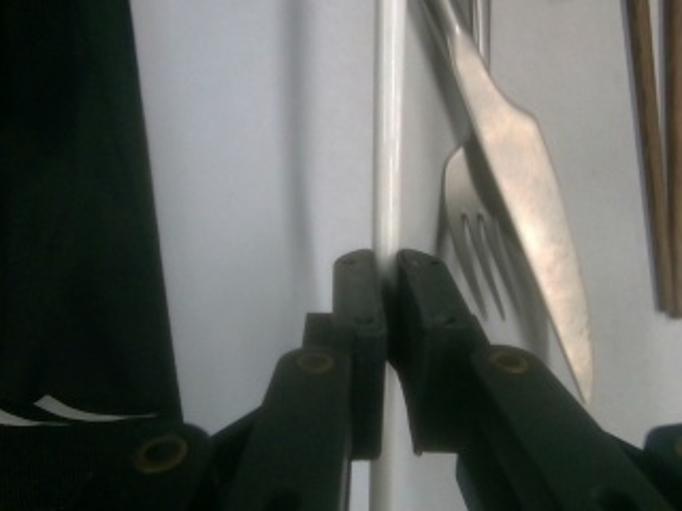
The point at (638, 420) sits 0.173 m from the camera.
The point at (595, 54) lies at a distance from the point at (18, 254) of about 0.234 m.
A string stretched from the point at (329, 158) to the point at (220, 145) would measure 0.036 m.
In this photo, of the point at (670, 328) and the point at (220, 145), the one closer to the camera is the point at (220, 145).
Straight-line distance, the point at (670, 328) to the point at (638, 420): 0.037 m.
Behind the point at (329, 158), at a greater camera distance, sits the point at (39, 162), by 0.028 m.
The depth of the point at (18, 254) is 0.184 m.
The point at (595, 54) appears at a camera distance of 0.168 m.
